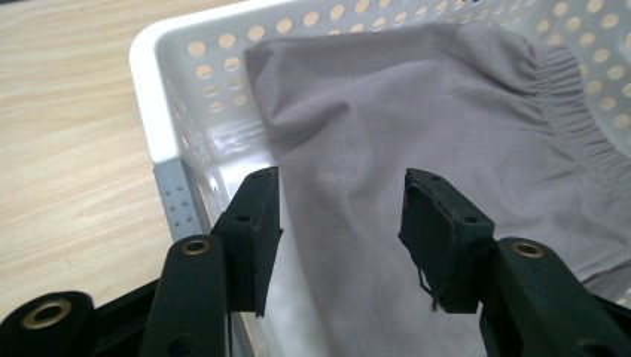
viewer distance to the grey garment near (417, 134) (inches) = 7.9
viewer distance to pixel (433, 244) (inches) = 3.4
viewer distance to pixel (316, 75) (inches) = 7.4
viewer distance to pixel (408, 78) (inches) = 8.1
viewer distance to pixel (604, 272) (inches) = 7.1
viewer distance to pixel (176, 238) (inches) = 4.3
